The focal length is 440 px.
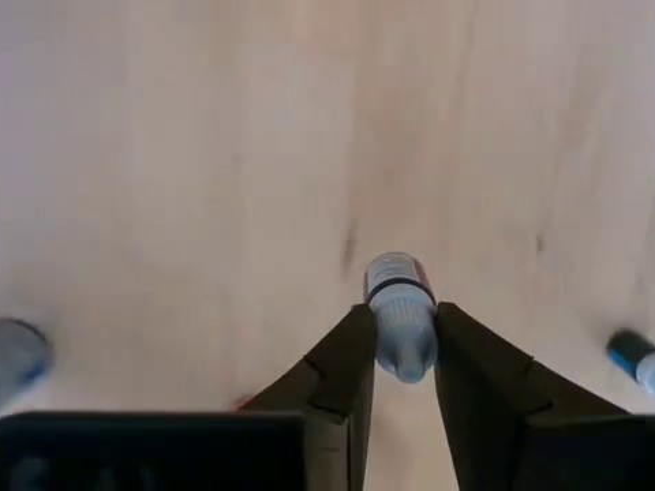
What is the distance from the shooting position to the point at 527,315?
0.693 feet

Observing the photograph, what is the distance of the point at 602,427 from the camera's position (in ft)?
0.129

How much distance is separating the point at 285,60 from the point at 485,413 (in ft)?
0.549

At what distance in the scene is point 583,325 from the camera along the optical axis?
21.1cm

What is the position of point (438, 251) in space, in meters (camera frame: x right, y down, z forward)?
(0.053, 0.003, 0.206)

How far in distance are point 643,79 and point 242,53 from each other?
0.582 ft

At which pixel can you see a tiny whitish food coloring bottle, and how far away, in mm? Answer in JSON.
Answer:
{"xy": [400, 307], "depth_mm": 102}

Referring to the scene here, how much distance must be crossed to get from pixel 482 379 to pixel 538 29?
176mm

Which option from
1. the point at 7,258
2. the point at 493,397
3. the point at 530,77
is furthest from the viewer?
the point at 7,258

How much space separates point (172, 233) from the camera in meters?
0.209

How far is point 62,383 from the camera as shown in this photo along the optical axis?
0.752ft

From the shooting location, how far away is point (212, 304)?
216mm

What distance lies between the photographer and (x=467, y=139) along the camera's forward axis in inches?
7.65

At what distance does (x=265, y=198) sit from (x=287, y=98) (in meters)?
0.045

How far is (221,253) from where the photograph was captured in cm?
21.0

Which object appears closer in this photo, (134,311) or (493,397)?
(493,397)

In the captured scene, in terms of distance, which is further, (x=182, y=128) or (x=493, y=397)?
(x=182, y=128)

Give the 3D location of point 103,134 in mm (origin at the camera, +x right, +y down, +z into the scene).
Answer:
(-97, -48, 201)
